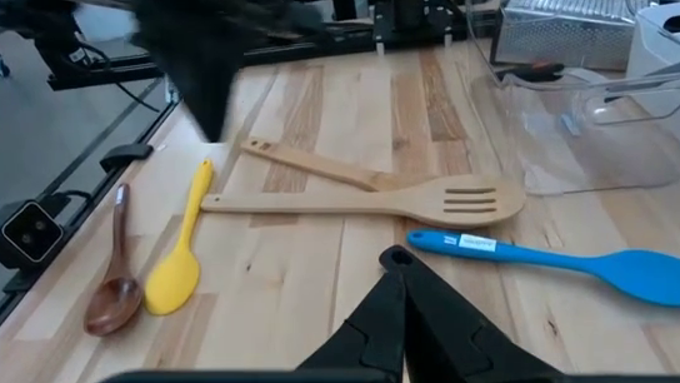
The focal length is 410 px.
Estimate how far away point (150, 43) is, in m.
0.24
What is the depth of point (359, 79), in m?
0.59
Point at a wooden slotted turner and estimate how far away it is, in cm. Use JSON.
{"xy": [461, 200], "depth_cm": 34.5}
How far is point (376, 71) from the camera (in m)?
0.60
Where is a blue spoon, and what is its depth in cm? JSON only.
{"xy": [648, 274], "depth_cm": 26.6}
